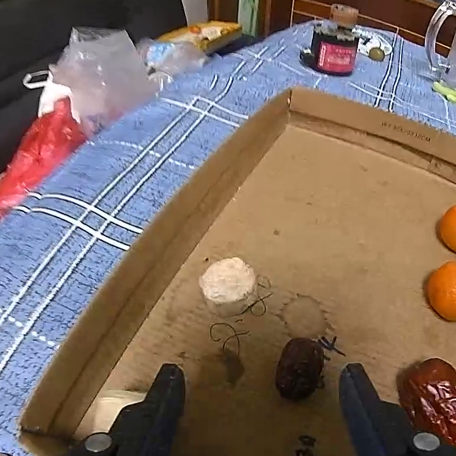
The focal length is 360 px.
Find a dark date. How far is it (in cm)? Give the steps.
Position in the image: (300, 368)
Endpoints: (295, 401), (303, 337)
Size in the image = sqrt((303 - 295)^2 + (401 - 337)^2) = 64 px
Actual size: about 2.8 cm
Depth = focal length * actual size / size in the image = 360 * 2.8 / 64 = 15.7 cm
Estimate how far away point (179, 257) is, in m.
0.190
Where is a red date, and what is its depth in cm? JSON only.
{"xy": [437, 400], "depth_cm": 13.3}
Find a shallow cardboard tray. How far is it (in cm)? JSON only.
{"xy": [358, 118], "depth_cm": 26.5}
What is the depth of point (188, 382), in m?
0.155
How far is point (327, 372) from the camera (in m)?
0.161
